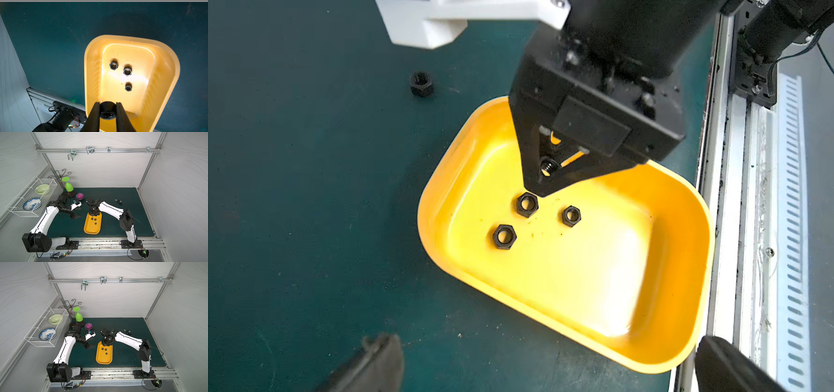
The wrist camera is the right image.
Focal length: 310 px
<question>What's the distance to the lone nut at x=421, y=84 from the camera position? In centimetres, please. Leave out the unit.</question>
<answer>35.4</answer>
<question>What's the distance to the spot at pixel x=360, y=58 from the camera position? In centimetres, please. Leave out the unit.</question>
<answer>35.8</answer>
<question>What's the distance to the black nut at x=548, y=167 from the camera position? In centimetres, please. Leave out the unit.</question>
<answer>19.0</answer>
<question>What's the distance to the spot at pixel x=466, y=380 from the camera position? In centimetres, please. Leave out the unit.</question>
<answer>27.5</answer>
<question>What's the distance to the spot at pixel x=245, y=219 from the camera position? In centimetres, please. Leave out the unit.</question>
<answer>29.6</answer>
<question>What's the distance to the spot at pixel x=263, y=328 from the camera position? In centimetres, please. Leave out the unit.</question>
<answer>27.3</answer>
